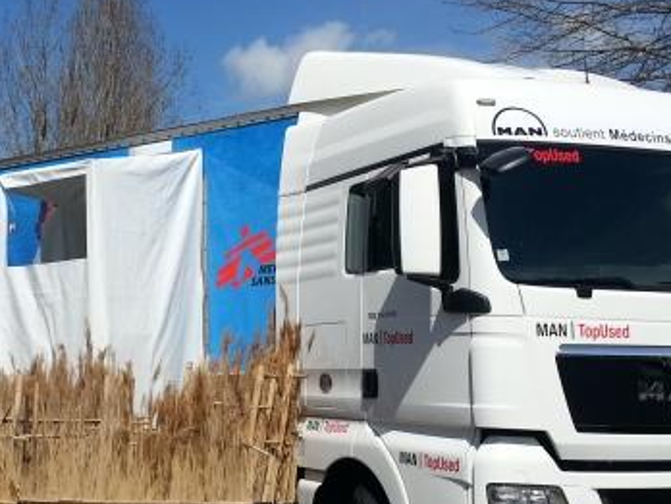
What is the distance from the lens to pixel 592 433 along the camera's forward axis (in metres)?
6.43

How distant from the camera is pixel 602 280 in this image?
21.9ft

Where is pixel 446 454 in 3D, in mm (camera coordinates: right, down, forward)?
(564, 1044, 6599)

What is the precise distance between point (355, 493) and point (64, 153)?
4.70 meters

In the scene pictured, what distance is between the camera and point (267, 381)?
7790 mm

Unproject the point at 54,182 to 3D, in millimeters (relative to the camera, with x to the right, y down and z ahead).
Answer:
(-2413, -600, 10642)

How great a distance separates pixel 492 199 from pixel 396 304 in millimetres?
900

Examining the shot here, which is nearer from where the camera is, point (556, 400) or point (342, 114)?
point (556, 400)

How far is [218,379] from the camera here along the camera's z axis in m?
7.87

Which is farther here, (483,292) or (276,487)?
(276,487)

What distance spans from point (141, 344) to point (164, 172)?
1.37 metres

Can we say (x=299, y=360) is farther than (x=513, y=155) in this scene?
Yes

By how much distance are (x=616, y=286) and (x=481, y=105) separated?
118cm

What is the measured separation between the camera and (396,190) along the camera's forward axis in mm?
6837

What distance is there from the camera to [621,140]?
7.09 m

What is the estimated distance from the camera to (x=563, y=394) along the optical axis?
21.1 feet

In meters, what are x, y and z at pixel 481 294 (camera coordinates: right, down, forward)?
(0.73, 0.21, 6.48)

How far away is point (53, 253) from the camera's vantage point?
1073cm

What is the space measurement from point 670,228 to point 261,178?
3324 millimetres

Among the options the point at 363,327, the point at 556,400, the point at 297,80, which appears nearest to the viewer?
the point at 556,400

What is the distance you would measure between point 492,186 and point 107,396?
3037 mm

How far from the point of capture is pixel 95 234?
10094 mm

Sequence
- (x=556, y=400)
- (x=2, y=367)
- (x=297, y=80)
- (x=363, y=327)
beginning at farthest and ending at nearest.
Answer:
(x=2, y=367)
(x=297, y=80)
(x=363, y=327)
(x=556, y=400)
